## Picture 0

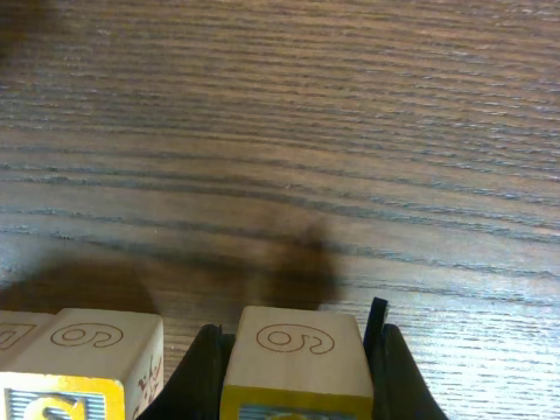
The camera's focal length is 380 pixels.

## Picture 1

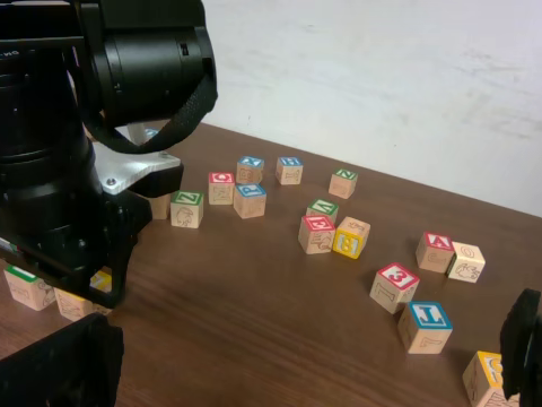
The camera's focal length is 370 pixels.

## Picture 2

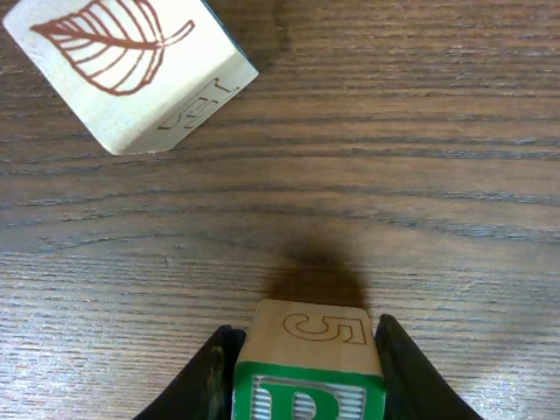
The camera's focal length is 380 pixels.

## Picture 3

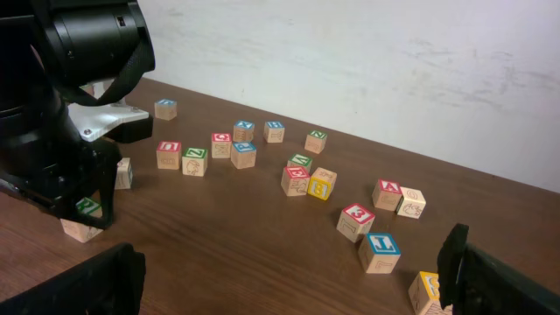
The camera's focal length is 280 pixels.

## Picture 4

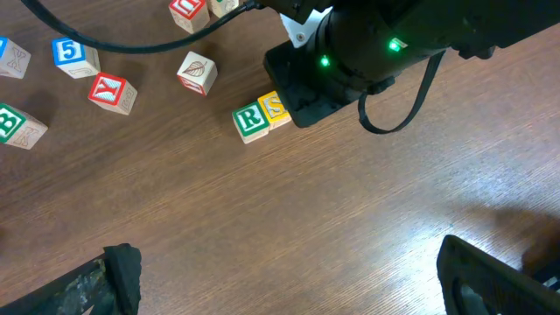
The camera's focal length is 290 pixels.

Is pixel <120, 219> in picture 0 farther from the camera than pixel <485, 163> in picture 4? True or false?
false
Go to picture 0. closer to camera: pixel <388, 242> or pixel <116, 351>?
pixel <116, 351>
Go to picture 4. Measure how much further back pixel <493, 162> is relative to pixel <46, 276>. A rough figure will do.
6 cm
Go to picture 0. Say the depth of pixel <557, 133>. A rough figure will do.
10 cm
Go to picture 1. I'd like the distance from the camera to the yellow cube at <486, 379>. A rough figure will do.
25 cm
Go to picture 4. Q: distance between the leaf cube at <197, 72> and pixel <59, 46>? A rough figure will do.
14 cm
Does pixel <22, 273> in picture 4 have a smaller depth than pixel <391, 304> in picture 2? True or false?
false
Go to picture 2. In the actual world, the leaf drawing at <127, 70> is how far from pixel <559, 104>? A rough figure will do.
10 cm
